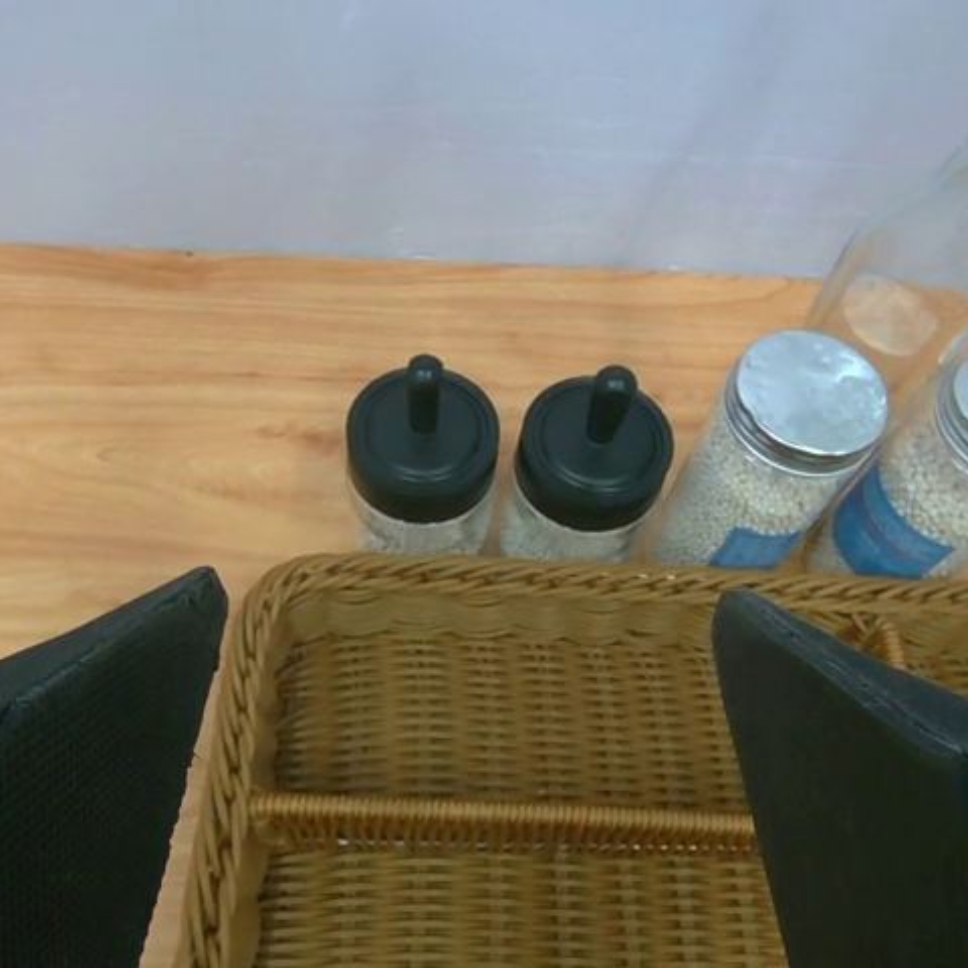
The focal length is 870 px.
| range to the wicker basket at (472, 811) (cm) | 32 |
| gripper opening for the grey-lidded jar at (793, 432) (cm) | 5 |
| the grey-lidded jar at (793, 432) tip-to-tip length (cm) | 10 |
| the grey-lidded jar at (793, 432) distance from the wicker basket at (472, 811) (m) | 0.18 |
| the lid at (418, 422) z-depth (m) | 0.33 |
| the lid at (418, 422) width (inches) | 2 |
